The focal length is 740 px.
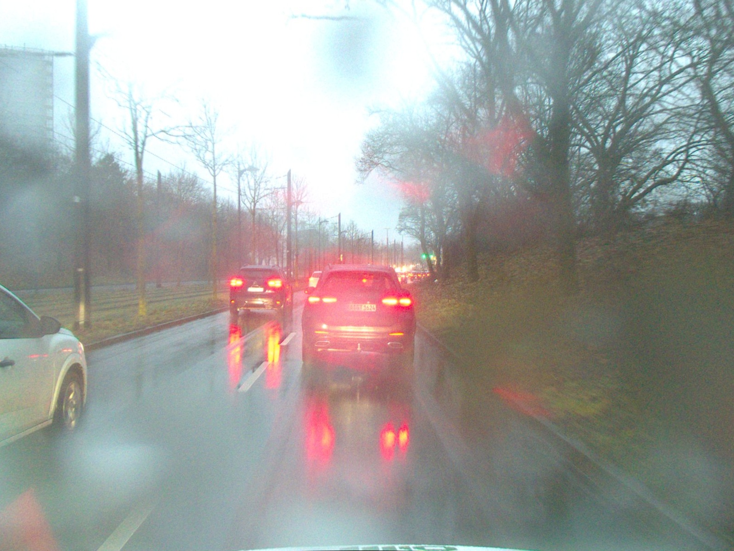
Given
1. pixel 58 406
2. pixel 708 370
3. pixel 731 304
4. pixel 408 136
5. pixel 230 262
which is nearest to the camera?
pixel 58 406

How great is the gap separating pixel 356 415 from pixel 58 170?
33756 mm

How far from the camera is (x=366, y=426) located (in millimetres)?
11119

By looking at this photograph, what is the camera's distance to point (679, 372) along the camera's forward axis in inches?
311

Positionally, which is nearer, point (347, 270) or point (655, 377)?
point (655, 377)

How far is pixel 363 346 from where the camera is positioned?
1115cm

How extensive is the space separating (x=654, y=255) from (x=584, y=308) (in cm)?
258

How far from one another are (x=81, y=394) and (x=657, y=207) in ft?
54.3

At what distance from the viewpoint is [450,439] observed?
10938mm

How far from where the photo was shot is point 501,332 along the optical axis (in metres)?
14.3

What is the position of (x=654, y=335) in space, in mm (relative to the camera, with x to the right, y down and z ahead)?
(3762, 744, 9717)

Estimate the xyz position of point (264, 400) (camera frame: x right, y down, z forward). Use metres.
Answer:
(-1.51, 1.74, 10.86)

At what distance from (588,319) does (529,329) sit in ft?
5.46

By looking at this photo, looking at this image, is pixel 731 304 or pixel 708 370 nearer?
pixel 708 370

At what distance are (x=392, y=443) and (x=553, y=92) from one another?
750 cm

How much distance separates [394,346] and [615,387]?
390 cm

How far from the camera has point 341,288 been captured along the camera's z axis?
11.2m

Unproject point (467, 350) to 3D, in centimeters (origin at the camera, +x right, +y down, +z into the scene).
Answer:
(178, 127, 1324)

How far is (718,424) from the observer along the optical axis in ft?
19.8

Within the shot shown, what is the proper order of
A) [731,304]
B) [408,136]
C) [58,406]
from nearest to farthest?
[58,406]
[731,304]
[408,136]

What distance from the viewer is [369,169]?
129 feet

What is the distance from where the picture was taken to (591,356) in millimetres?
10065

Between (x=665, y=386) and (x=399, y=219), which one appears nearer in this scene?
(x=665, y=386)
